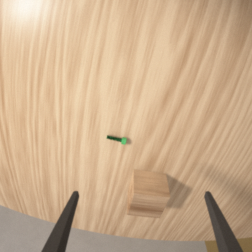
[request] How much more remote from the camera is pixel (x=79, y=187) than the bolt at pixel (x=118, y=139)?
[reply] It's 54 mm farther away.
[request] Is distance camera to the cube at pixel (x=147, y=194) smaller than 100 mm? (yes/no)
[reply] no
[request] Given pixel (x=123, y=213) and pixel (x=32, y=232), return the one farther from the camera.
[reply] I think pixel (x=32, y=232).
